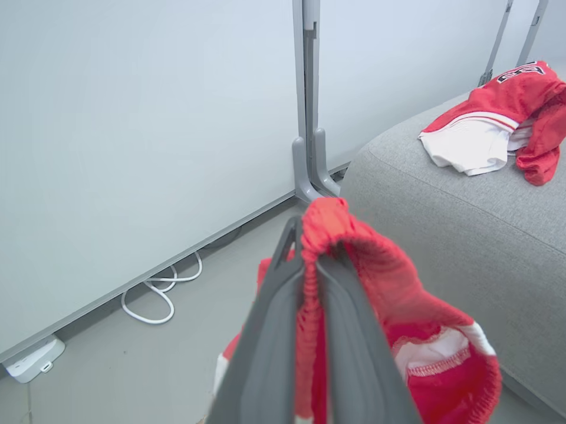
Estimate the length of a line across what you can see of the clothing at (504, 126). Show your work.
Actual size ≈ 17.7 cm
Endpoints: (475, 88), (547, 181)
Size in the image = √((547 - 475)² + (181 - 88)²) = 118 px
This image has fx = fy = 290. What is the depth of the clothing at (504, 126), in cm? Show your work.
Distance = focal length × actual size / size in the image = 290 × 17.7 / 118 = 43.5 cm
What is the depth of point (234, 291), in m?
0.685
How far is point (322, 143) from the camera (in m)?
0.839
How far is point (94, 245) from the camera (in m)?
0.531
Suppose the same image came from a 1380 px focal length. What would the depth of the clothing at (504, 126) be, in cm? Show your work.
Distance = focal length × actual size / size in the image = 1380 × 17.7 / 118 = 207.0 cm
